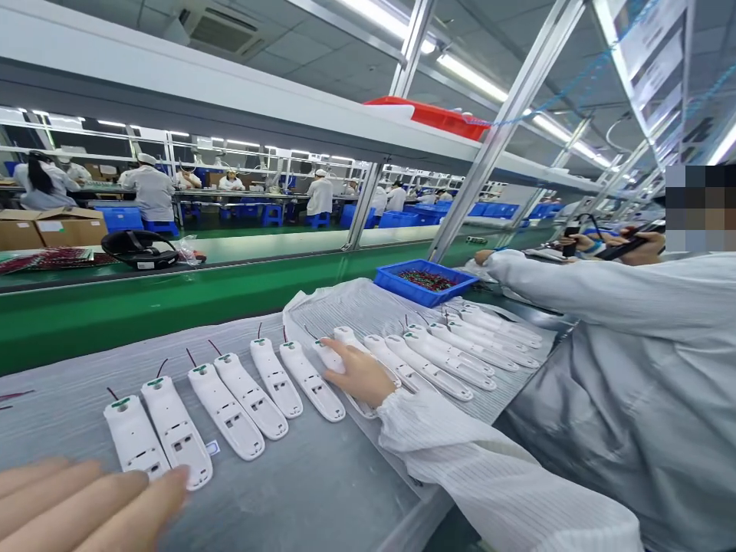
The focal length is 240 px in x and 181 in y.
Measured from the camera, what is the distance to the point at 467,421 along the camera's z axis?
289 millimetres

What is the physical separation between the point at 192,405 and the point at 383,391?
0.241 metres

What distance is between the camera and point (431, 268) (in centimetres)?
86.1

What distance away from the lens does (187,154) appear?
2.897 metres

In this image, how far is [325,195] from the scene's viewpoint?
14.151ft

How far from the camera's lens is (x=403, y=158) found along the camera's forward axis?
91.6 cm

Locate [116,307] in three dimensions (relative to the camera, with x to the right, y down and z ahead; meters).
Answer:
(-0.493, 0.087, 0.355)

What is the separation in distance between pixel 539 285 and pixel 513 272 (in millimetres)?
72

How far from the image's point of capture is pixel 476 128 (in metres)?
0.717

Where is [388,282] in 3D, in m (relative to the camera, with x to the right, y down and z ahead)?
(0.044, 0.021, 0.688)

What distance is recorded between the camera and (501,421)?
0.730 m

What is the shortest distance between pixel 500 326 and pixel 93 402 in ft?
2.435

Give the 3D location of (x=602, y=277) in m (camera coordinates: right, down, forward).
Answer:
(0.424, 0.002, 0.644)

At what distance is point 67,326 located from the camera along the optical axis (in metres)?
0.270

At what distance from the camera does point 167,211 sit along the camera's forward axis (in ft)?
8.232

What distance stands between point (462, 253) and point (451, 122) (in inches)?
50.55
